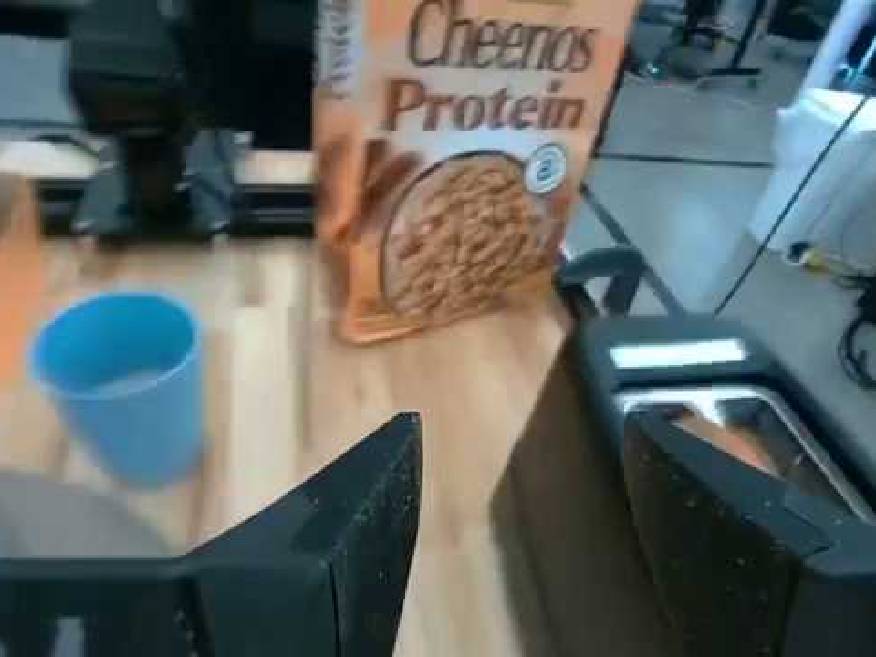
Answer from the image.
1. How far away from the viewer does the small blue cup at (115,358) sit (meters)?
about 0.346 m
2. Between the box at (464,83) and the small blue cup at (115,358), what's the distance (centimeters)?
about 27.0 cm
